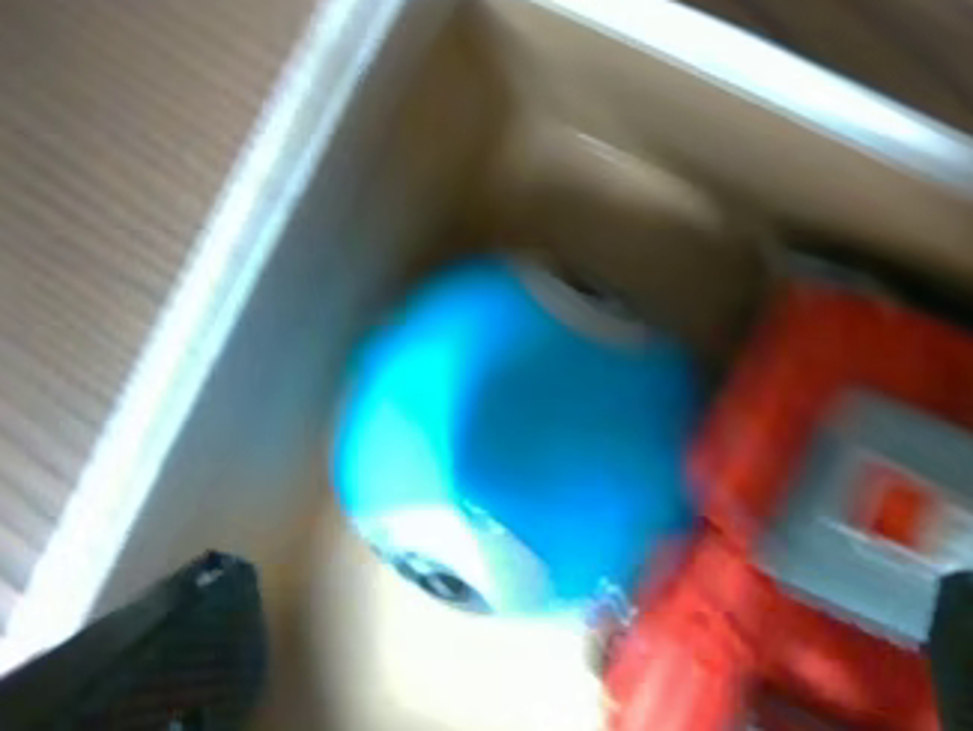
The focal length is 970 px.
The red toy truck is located 5.2 cm from the end effector's fingertips.
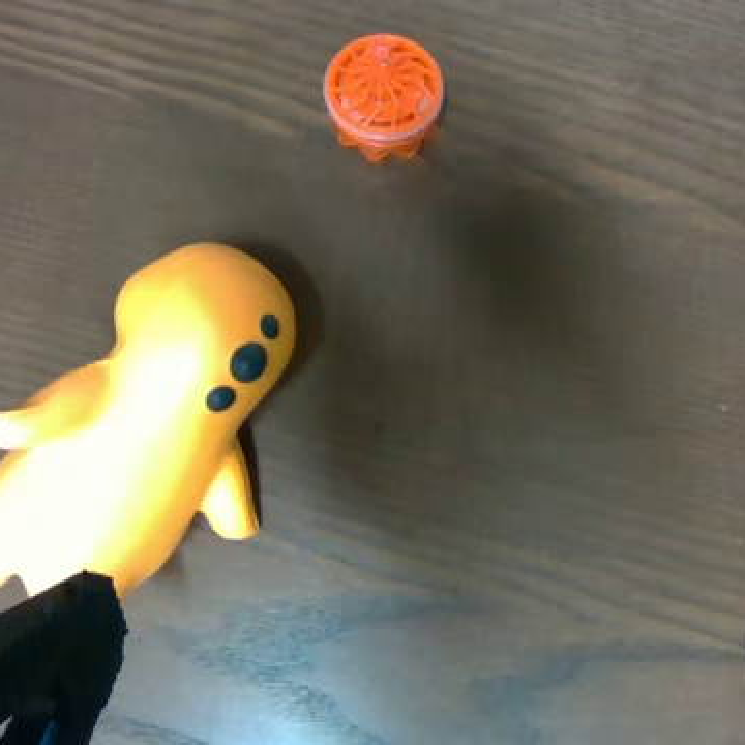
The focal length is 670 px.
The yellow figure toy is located 15.1 cm from the end effector's fingertips.
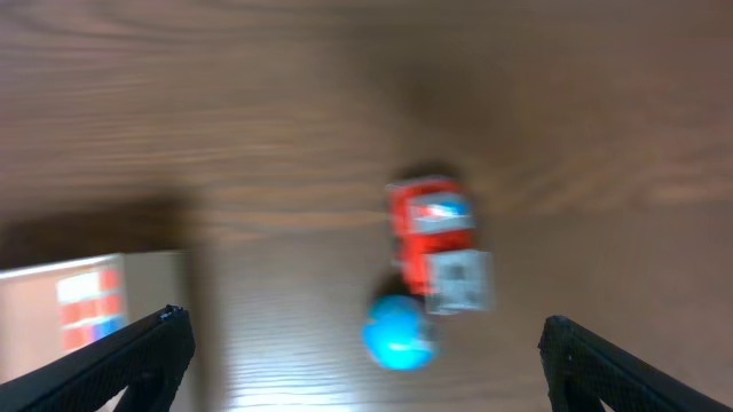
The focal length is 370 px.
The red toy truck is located 18.5 cm from the end effector's fingertips.
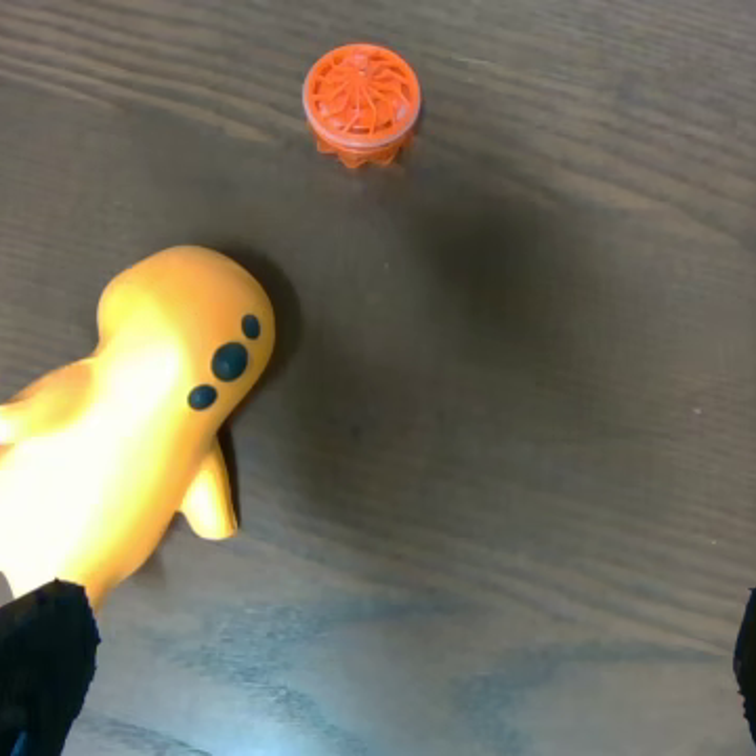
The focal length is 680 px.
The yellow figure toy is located 15.6 cm from the end effector's fingertips.
